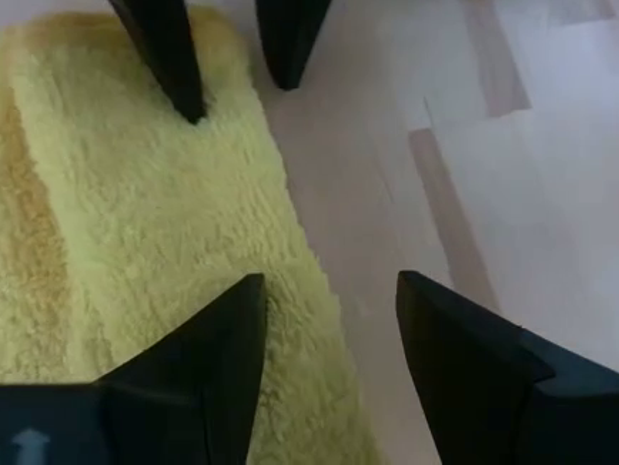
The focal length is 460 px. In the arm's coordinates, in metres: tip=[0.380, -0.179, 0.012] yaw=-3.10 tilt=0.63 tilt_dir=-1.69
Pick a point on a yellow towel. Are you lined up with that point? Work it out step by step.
Yellow towel: pixel (49, 217)
Spot straight below the gripper: (322, 297)
Offset right in the picture ~ -0.069 m
Offset up in the picture ~ 0.019 m
Picture right, in the arm's axes = (cos(yaw), sin(yaw)) = (cos(-3.10), sin(-3.10)) = (-0.999, -0.042)
Picture up, in the arm's axes = (-sin(yaw), cos(yaw)) = (0.042, -0.999)
Move = offset right * picture right + offset up * picture up = -0.069 * (-0.999, -0.042) + 0.019 * (0.042, -0.999) = (0.070, -0.016) m
New position = tip + move = (0.380, -0.179) + (0.070, -0.016) = (0.450, -0.195) m
Distance to move = sqrt(0.070**2 + (-0.016)**2) = 0.072 m
Lined up (within 0.02 m)? 0.072 >= 0.02, so no
